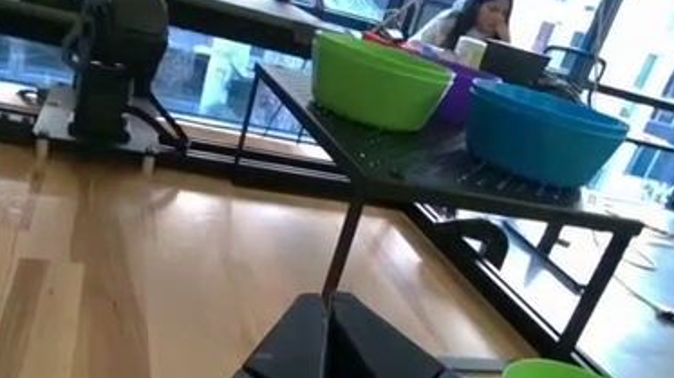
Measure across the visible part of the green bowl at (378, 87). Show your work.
True span ≈ 10.0 cm
Edge pixels: (313, 70), (438, 101)
Apparent span = √((438 - 313)² + (101 - 70)²) = 129 px
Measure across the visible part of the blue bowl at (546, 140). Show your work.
True span ≈ 10.1 cm
Edge pixels: (470, 117), (609, 157)
Apparent span = √((609 - 470)² + (157 - 117)²) = 145 px
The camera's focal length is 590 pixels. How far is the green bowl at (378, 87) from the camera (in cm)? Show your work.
Distance from the camera = focal length · true span / apparent span = 590 · 10.0 / 129 = 45.7 cm
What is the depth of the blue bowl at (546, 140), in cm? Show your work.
Distance from the camera = focal length · true span / apparent span = 590 · 10.1 / 145 = 41.1 cm
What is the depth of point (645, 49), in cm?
404.4
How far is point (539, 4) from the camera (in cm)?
361.1
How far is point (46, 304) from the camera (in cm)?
37.9
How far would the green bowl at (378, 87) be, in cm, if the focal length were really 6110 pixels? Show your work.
Distance from the camera = focal length · true span / apparent span = 6110 · 10.0 / 129 = 473.6 cm
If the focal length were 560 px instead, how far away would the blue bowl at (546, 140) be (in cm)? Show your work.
Distance from the camera = focal length · true span / apparent span = 560 · 10.1 / 145 = 39.0 cm
